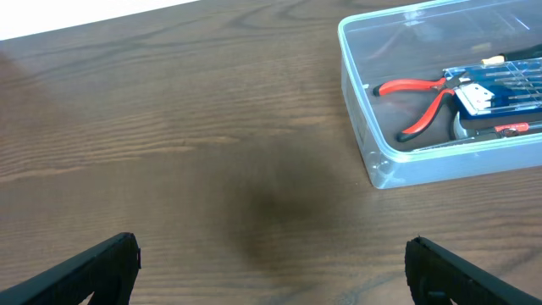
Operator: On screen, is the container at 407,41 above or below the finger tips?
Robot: Above.
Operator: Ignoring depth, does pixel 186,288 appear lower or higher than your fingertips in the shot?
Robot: Lower.
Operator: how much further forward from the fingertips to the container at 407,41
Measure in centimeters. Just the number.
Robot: 29.3
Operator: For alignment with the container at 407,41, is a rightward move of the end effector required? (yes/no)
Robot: Yes.
